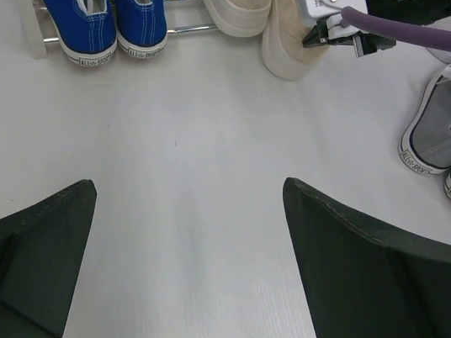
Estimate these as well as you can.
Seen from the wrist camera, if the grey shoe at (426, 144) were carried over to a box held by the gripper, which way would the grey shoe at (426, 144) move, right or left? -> left
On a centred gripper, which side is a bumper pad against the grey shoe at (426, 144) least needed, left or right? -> left
